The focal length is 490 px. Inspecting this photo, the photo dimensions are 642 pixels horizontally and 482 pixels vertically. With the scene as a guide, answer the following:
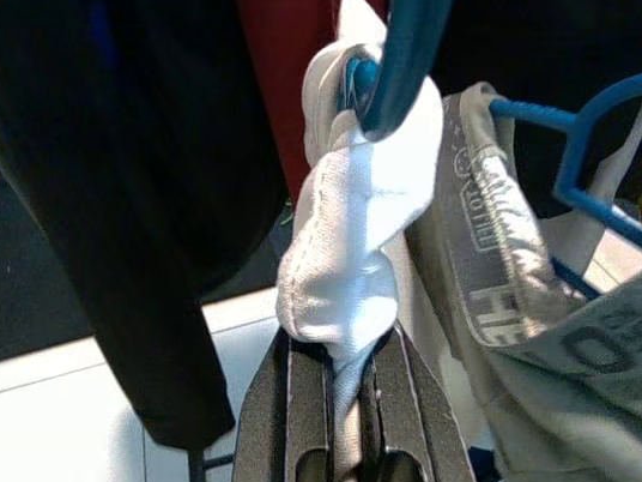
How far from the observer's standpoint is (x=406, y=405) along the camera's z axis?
7.4 centimetres

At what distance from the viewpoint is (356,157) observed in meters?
0.075

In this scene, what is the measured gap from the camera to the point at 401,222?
8.1 cm

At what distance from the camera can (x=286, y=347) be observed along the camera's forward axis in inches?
3.16

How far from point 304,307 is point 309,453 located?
0.021 metres

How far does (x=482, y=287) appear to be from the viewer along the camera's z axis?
0.475ft

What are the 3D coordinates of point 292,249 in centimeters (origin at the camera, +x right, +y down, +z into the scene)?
(-0.5, 0.1, 7.7)

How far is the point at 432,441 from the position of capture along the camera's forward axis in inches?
2.77

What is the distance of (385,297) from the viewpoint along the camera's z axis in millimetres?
82

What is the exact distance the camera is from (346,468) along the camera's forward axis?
76 millimetres

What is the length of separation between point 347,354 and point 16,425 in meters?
1.110

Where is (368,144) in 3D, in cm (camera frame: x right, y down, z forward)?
(0.7, -1.5, 7.5)

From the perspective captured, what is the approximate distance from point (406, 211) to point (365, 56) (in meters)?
0.027

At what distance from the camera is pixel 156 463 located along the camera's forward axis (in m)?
0.881

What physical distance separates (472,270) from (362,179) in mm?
78

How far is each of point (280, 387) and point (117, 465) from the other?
3.188 feet

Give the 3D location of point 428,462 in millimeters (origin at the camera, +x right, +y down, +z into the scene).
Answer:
(15, 30, 67)
